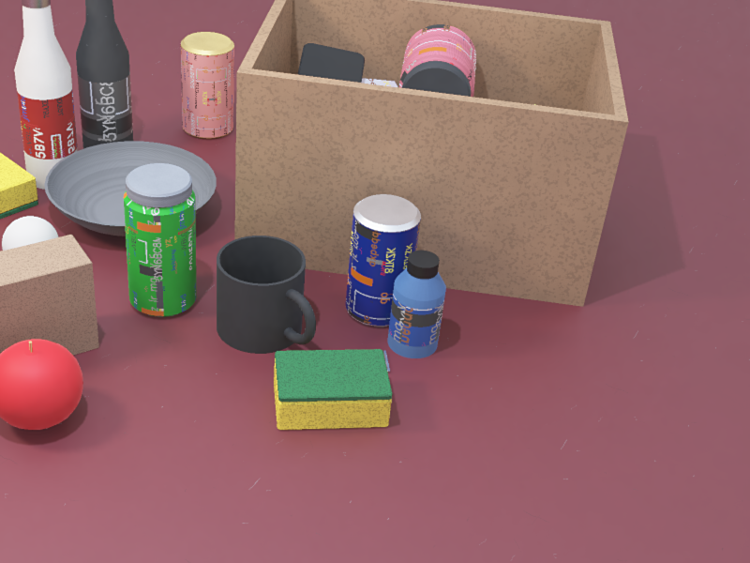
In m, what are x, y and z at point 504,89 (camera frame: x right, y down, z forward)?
(0.156, -0.230, 1.289)

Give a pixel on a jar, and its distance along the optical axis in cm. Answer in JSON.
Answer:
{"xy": [160, 239], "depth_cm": 101.7}

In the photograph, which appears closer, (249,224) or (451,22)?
(249,224)

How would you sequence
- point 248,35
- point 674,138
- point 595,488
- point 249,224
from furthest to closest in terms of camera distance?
point 248,35 > point 674,138 > point 249,224 > point 595,488

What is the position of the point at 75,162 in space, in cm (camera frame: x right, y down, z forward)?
(-34.6, -13.7, 124.3)

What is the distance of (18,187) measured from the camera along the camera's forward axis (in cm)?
119.2

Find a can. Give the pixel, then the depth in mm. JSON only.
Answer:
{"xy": [207, 84], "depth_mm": 1337}

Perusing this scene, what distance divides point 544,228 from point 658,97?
608mm

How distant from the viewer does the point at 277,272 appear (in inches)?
42.71

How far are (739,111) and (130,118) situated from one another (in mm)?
889

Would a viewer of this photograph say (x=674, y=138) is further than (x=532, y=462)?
Yes

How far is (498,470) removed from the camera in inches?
37.06

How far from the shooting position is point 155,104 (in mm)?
1452

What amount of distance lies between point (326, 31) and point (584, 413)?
0.555m

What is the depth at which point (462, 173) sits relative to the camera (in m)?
1.078

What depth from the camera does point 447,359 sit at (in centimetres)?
106.1

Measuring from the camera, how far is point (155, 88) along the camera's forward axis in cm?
149.1

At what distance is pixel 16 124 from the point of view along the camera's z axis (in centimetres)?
137.5

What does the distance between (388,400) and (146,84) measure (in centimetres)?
74.0
